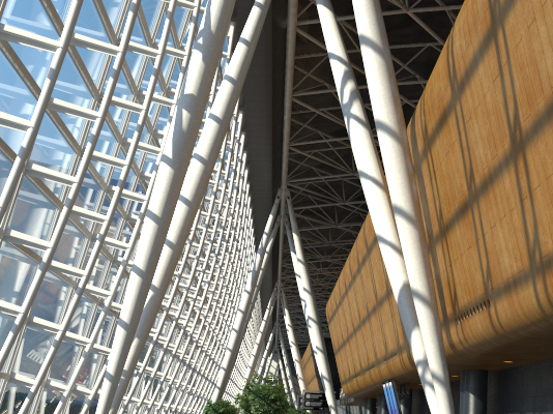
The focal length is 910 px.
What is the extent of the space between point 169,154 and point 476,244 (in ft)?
21.4

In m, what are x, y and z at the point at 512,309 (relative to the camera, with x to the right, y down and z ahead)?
(3.62, 1.58, 14.04)

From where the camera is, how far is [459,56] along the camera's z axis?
1467 cm

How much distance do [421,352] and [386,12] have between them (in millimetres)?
15117

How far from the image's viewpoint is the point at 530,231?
41.2 ft

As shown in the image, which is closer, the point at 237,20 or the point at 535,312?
the point at 535,312

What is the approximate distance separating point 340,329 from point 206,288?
854cm

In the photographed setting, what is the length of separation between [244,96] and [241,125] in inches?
60.4

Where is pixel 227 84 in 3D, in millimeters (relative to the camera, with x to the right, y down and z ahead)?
(-1203, -2917, 22956)

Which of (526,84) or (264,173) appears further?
(264,173)

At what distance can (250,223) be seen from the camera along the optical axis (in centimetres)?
5328

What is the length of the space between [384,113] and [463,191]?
335cm

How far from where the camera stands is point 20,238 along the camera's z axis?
1446 centimetres

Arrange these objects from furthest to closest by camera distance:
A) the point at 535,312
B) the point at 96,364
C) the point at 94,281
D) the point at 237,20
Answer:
the point at 237,20
the point at 96,364
the point at 94,281
the point at 535,312

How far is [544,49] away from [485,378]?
12490mm

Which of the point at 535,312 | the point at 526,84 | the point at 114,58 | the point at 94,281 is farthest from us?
the point at 94,281

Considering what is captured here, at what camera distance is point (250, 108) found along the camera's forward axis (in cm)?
3769

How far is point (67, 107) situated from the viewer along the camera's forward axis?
49.0ft

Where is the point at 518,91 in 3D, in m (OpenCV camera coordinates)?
(3.09, -1.44, 12.20)

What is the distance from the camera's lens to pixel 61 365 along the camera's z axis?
20608 mm

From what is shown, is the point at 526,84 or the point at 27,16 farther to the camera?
the point at 27,16

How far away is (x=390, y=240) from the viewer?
21.2 meters

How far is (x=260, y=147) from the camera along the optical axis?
42693 millimetres
